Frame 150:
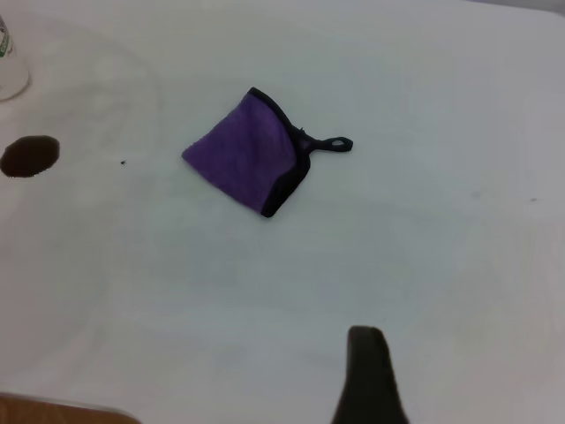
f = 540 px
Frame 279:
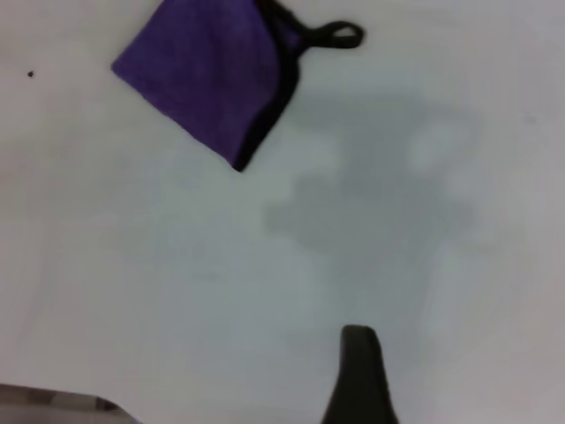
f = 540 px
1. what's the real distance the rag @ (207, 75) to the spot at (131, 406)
26.9 cm
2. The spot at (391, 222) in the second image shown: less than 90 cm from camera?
yes
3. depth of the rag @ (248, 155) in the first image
57.2 cm
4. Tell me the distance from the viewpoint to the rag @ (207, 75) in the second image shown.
40.3 cm
